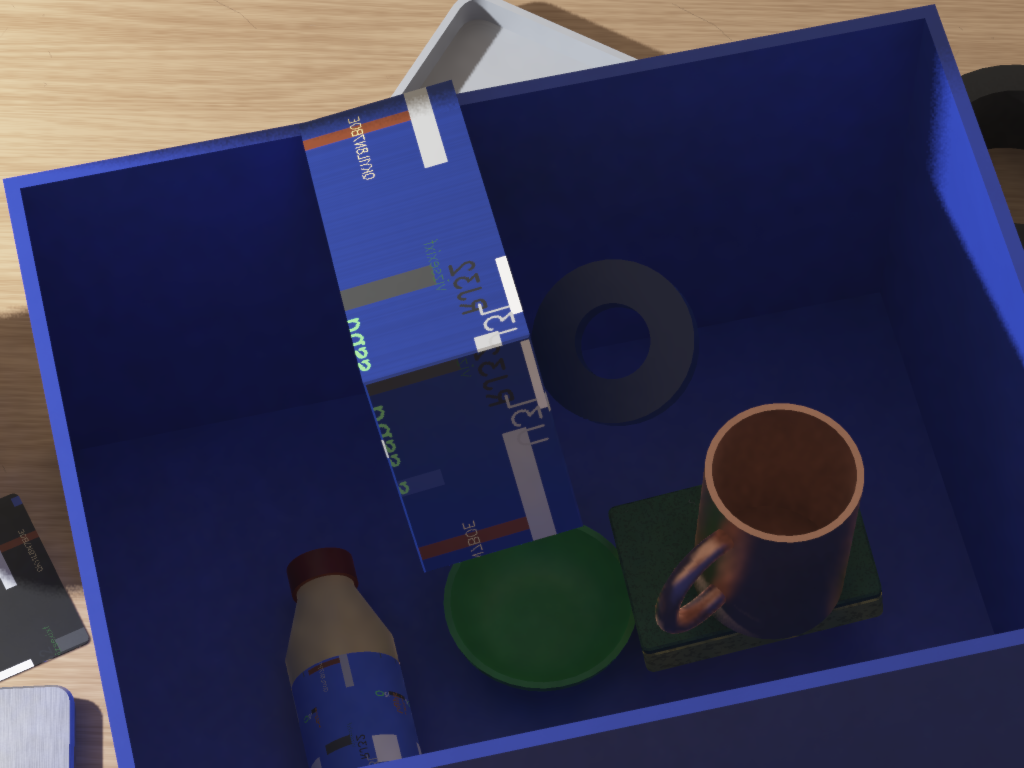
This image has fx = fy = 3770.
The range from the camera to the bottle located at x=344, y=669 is 1.6 meters.
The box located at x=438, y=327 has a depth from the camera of 1.5 meters.
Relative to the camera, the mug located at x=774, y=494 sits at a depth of 1.6 meters.
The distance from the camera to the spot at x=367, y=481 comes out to 1.7 meters.
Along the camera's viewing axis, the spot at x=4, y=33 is 1.9 meters out.
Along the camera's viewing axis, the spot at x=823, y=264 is 1.7 meters out.
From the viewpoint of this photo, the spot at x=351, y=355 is 1.7 meters away.
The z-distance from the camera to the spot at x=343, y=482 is 1.7 meters.
